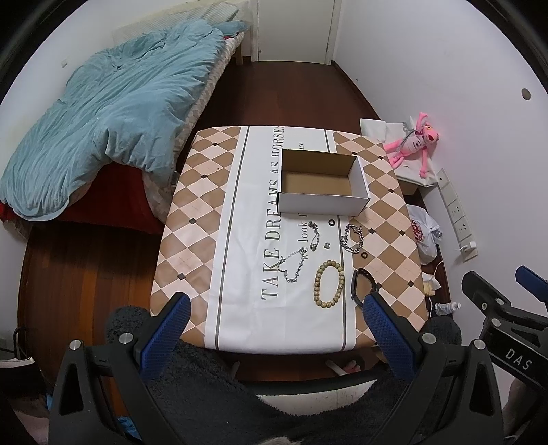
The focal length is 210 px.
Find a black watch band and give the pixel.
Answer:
(360, 284)

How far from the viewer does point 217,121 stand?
125.3cm

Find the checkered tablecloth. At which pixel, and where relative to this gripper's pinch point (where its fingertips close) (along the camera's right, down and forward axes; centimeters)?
(205, 191), offset (-15.6, -12.7, 32.2)

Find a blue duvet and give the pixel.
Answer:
[102, 102]

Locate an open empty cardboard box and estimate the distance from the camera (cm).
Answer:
[322, 182], 46.9 cm

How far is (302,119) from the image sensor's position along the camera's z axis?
1278 millimetres

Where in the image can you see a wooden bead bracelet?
[329,284]

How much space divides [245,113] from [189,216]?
1180 millimetres

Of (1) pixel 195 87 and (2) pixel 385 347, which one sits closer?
(2) pixel 385 347

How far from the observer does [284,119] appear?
4.175 ft

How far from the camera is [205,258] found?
0.385 m

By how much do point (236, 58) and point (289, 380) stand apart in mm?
2679

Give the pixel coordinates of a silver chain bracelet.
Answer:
(351,237)

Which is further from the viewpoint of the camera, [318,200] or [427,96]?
[427,96]

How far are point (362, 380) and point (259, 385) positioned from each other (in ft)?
0.673

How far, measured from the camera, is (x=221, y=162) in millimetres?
492

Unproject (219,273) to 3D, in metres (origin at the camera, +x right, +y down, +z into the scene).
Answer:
(-0.102, 0.075, 0.374)

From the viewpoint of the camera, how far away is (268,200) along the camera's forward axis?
1.460 feet

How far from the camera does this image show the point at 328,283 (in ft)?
1.220

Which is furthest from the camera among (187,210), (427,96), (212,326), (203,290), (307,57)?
(307,57)

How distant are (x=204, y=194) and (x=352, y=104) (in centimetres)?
161.5

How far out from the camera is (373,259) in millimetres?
392

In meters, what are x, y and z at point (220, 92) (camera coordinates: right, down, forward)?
(-0.461, -1.180, 1.448)
